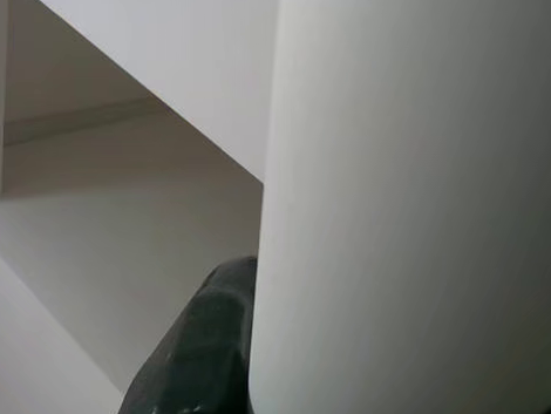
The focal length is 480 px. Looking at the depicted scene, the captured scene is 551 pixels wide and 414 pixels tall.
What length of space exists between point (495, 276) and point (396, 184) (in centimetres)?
1.6

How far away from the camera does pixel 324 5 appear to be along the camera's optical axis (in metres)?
0.052

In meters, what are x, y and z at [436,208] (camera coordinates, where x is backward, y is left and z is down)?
(-0.048, -0.017, 0.000)

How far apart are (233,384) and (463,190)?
35 mm

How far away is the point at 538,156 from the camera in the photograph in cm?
4.4

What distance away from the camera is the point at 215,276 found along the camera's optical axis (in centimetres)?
8.1

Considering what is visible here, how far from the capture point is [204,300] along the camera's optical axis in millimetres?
70

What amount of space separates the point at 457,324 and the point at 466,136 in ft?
0.076

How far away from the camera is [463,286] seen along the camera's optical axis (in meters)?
0.052

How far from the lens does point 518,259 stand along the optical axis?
1.98 inches

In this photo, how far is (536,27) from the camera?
4.2 cm

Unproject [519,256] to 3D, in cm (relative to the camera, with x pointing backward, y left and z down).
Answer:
(-5.0, -2.6, 0.5)

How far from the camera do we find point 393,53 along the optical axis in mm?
45
